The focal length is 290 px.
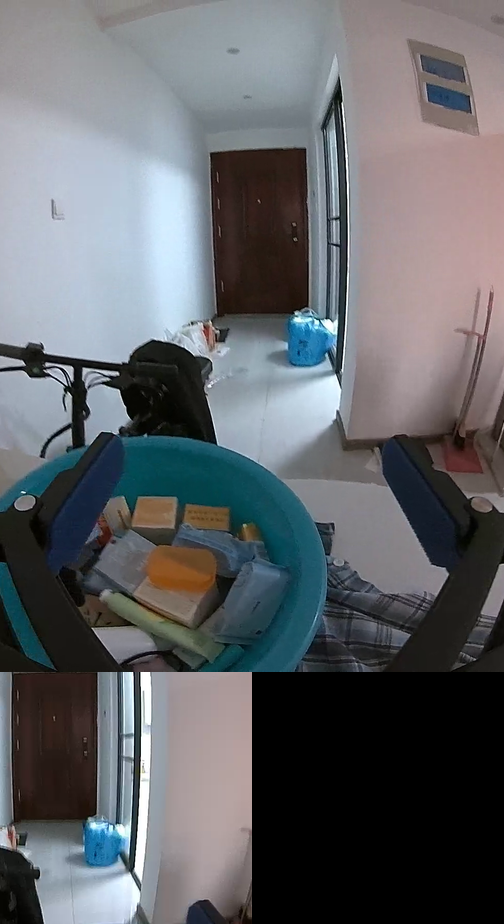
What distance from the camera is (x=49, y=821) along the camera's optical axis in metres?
4.04

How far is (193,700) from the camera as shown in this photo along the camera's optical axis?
144.9 centimetres

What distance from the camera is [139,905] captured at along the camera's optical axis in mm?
1884

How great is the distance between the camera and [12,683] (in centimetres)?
360.4

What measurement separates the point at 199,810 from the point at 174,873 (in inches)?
14.88

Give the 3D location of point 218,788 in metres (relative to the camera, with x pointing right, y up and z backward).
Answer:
(0.516, 0.056, -1.556)

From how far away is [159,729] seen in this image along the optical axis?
1.56 meters

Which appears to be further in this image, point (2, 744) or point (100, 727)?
point (100, 727)

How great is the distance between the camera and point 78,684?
3808 mm

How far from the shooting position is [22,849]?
291.0 centimetres

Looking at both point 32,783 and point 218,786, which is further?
point 32,783

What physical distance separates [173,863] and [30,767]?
289.4cm

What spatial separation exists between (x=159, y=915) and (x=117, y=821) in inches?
67.67

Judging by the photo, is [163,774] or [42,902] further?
[42,902]

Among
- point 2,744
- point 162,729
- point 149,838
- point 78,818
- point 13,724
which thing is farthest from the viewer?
point 78,818

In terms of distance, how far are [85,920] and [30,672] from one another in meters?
3.33

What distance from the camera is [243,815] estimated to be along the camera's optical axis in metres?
1.62

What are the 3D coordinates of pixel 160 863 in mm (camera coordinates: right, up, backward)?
(196, -352, -1564)

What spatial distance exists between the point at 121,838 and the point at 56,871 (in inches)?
26.87

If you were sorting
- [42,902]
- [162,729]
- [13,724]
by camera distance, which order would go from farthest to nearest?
[13,724], [42,902], [162,729]

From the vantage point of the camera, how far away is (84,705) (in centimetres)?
388.5

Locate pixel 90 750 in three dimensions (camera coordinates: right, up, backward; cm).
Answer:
(-49.0, 66.2, -401.2)

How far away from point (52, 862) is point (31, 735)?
6.479ft
